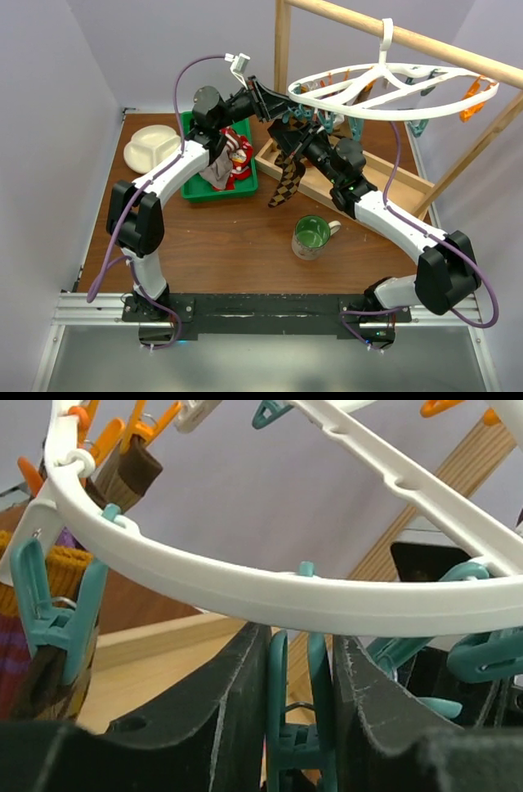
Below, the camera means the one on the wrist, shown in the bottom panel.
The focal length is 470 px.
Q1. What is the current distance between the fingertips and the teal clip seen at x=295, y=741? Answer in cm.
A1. 3.6 cm

